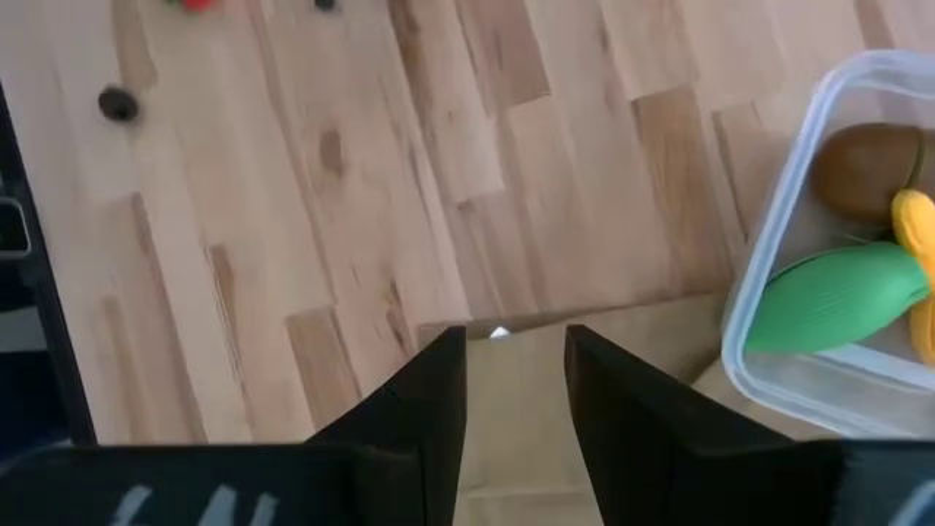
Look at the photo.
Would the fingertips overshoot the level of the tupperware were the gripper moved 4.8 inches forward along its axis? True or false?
False.
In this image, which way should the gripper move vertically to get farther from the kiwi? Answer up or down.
down
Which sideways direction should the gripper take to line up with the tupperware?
right
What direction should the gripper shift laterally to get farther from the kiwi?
left
